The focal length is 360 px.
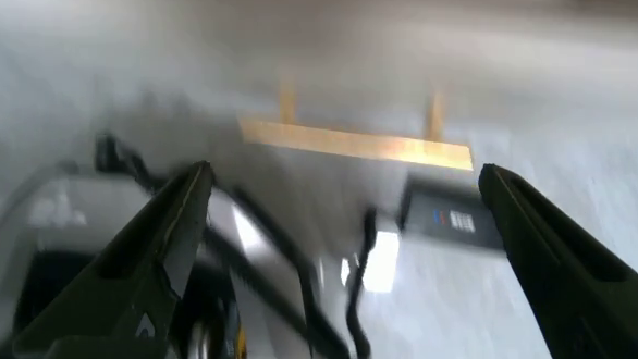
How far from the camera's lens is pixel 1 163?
0.71 m

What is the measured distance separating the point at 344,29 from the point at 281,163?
0.27 metres

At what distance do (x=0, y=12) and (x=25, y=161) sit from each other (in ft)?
0.91

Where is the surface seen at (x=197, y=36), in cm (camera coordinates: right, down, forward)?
(-21.6, -25.5, 63.4)

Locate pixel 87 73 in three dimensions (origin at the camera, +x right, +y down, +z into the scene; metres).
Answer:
(-0.431, -0.198, 0.662)

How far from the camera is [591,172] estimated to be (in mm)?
635

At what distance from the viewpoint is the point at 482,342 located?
0.72 m

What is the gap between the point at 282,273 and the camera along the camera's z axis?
47.4cm

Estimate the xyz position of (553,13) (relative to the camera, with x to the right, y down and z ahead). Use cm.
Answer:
(39.7, -28.1, 59.3)

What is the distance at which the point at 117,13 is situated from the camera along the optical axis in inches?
25.14

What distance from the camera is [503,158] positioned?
2.120 ft

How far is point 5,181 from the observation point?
72.0cm

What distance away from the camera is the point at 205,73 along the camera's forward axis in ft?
2.12

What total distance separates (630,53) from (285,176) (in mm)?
635

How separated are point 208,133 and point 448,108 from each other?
44.3 centimetres

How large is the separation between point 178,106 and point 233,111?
10.5 cm

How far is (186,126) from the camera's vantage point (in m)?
0.67

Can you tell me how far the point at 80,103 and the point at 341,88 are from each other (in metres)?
0.49
